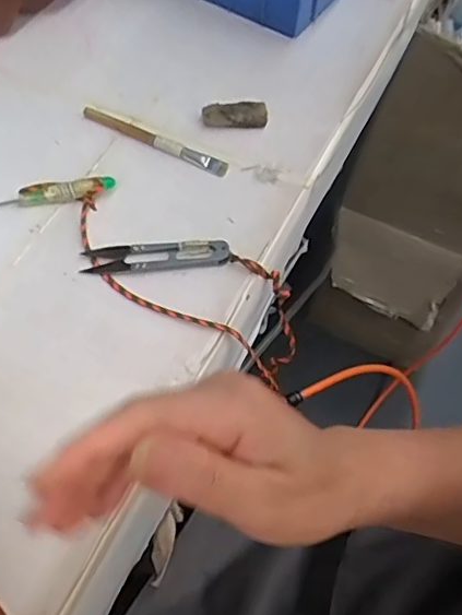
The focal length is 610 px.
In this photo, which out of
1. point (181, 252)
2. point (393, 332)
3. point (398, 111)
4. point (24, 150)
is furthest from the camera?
point (393, 332)

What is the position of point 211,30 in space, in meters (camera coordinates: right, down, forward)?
(-0.019, -0.282, 0.640)

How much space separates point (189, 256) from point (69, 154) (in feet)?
0.465

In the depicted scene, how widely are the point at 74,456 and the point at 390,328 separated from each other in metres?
1.076

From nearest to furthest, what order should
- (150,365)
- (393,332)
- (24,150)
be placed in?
(150,365) → (24,150) → (393,332)

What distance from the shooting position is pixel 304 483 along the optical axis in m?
0.226

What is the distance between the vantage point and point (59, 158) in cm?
49.5

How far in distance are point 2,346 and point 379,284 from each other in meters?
0.737

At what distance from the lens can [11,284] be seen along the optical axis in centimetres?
42.9

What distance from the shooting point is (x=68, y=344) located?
1.335 feet

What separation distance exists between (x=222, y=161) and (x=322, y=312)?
30.27 inches

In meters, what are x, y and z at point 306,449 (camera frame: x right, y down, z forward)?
(0.029, 0.054, 0.229)

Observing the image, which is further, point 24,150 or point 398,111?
point 398,111

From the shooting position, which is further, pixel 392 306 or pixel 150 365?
pixel 392 306

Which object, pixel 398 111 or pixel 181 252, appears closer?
pixel 181 252

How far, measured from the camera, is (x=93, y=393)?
15.41 inches

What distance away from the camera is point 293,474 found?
225 millimetres

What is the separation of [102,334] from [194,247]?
3.58 inches

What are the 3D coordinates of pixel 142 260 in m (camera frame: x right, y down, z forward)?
(-0.062, -0.033, 0.434)

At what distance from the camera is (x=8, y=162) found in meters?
0.499

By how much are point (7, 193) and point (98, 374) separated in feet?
0.552

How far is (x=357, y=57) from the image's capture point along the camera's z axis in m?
0.643

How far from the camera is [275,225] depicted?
462 millimetres
